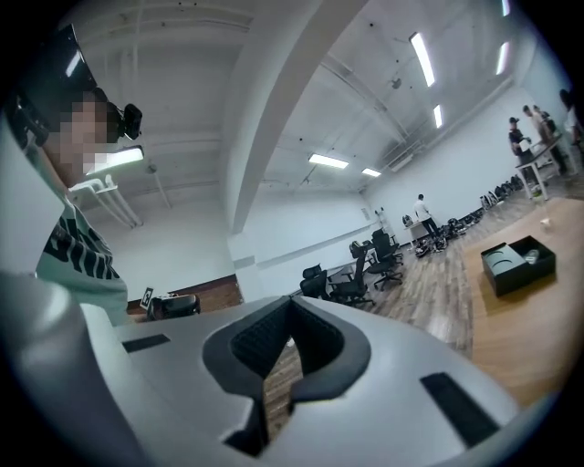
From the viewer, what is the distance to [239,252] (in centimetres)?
236.1

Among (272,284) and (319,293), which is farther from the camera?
(272,284)

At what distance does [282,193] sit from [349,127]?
2.347 m

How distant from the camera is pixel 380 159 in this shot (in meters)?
4.253

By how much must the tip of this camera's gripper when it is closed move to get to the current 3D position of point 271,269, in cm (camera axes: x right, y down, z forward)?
(-44.2, 74.6, 272.3)

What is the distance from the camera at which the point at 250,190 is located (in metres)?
1.527

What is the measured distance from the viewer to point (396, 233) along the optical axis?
4915 mm

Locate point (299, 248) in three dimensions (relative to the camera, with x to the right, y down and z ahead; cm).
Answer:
(16.6, 41.2, 331.5)

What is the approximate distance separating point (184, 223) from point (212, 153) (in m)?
1.425

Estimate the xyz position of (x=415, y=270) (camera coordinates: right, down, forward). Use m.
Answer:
(2.545, 0.808, 2.260)

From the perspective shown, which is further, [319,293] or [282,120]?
[319,293]

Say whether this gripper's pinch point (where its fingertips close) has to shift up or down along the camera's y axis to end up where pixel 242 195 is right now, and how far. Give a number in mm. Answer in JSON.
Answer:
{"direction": "up", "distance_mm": 477}

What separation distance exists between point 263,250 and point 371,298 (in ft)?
7.747

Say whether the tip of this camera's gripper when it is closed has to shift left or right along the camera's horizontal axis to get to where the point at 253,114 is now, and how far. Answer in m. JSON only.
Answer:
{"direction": "left", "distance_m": 0.306}

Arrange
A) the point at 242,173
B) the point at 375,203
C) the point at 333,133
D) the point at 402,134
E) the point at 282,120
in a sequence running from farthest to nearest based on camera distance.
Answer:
the point at 375,203, the point at 402,134, the point at 333,133, the point at 242,173, the point at 282,120

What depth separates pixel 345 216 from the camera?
15.029 ft

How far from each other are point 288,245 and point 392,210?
15.278 ft

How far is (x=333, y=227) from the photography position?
410.2 centimetres

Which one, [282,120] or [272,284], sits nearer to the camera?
[282,120]

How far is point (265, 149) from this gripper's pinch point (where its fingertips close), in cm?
124.9

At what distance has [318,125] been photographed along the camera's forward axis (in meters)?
2.369

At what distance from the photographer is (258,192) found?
3.360 meters

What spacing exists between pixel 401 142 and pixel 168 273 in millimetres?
6979

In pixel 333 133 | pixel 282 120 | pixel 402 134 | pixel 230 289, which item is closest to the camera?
pixel 282 120

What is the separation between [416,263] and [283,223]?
11.039 feet

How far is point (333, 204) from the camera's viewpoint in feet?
14.842

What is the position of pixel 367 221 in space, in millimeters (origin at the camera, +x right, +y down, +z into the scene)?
(2987, -416, 5164)
